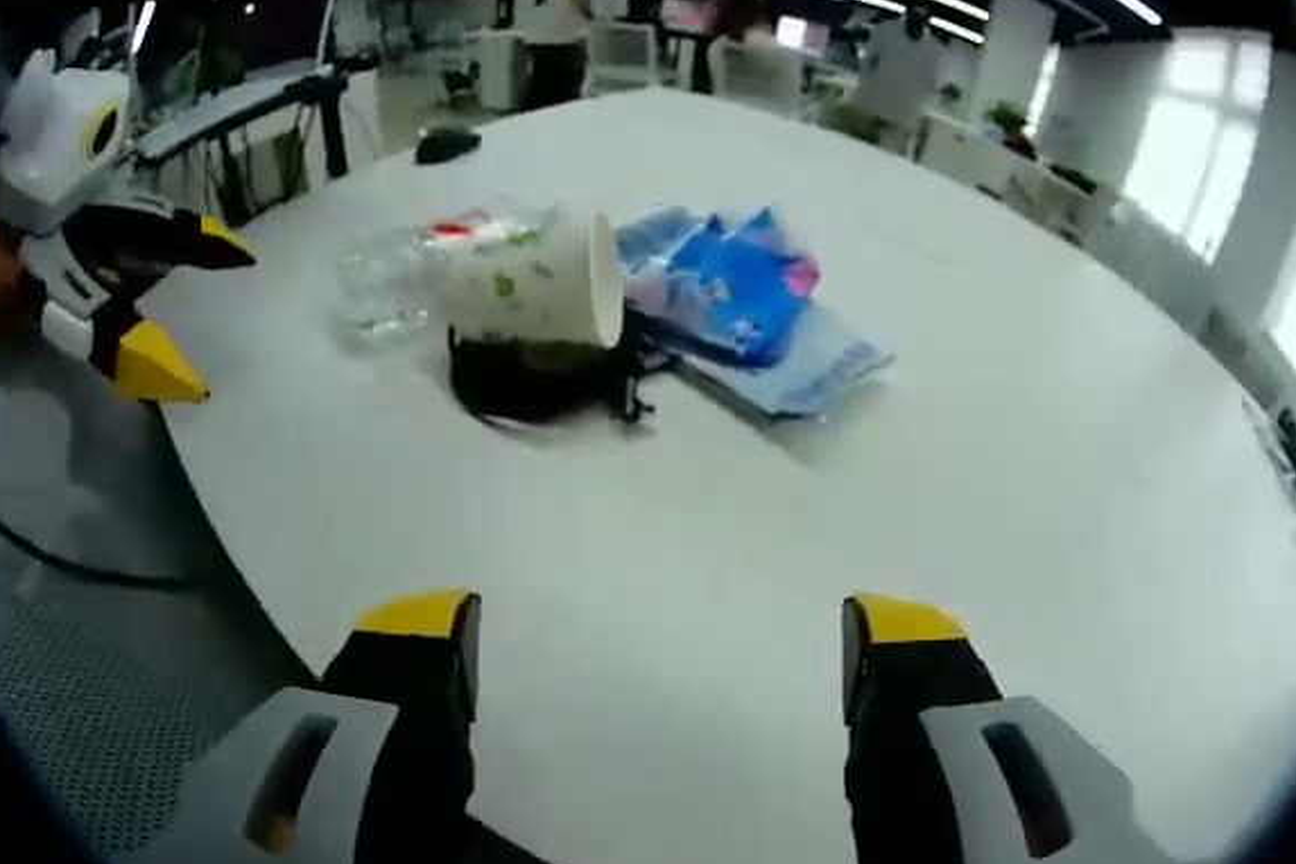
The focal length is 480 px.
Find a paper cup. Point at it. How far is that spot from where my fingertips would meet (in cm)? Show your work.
Where the fingertips would meet: at (690, 568), depth: about 12.8 cm
Paper cup: at (543, 283), depth: about 21.8 cm
Ahead = object depth - fingertip depth = 21.8 - 12.8 = 9.0 cm
Right of the fingertips: about -6.1 cm
Down from the fingertips: about -9.7 cm
Distance = sqrt(ahead^2 + right^2 + down^2) = sqrt(9.0^2 + (-6.1)^2 + (-9.7)^2) = 14.6 cm
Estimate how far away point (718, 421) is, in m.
0.255
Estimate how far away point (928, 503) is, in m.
0.225
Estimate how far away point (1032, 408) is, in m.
0.295
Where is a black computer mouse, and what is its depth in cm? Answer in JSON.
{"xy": [453, 141], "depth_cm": 52.3}
